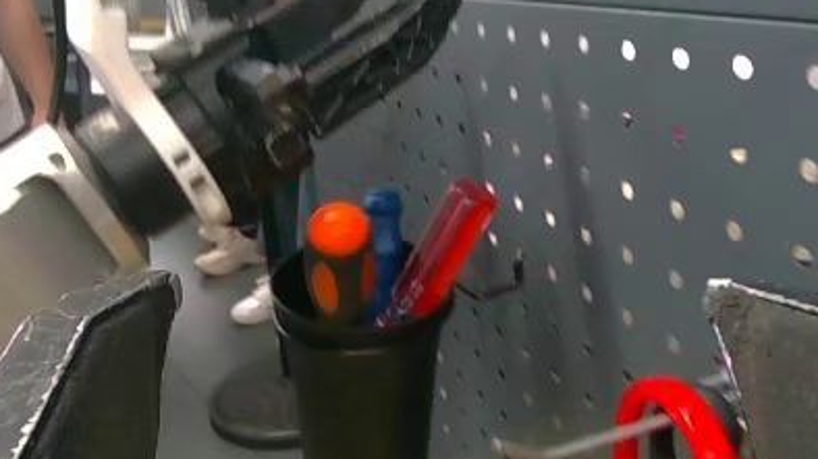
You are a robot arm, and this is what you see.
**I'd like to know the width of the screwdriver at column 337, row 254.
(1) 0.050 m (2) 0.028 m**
(2)

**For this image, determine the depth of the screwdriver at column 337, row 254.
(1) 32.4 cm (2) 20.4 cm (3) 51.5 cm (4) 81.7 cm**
(1)

